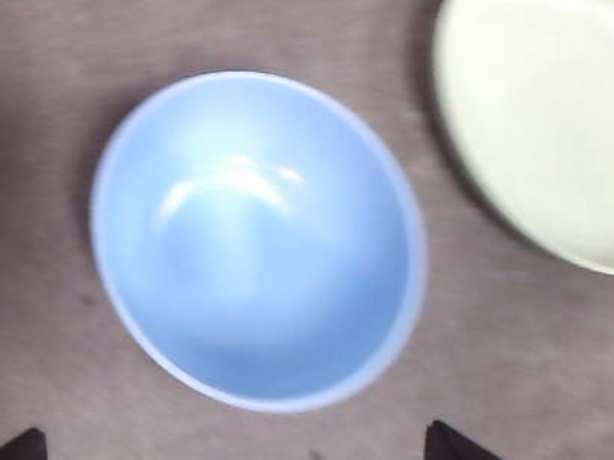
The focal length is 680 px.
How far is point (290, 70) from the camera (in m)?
0.351
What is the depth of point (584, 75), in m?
0.411
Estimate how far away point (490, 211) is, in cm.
37.1
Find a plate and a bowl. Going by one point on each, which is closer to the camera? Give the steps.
Plate: at (569, 102), depth ≈ 40.3 cm
Bowl: at (257, 239), depth ≈ 31.3 cm
Comparison: 31.3 < 40.3
Answer: bowl
